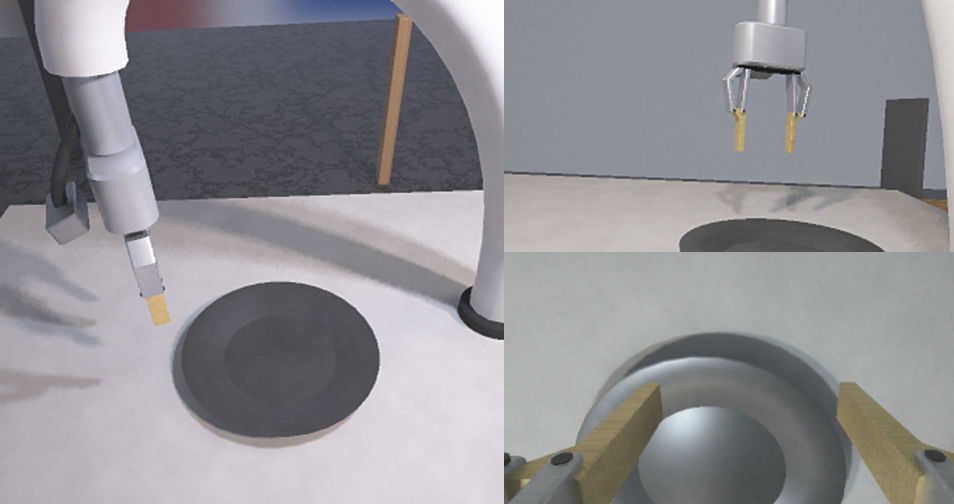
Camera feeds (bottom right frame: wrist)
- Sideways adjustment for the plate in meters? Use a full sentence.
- Seen from the wrist camera, the plate is offset from the fingertips by 0.026 m to the left.
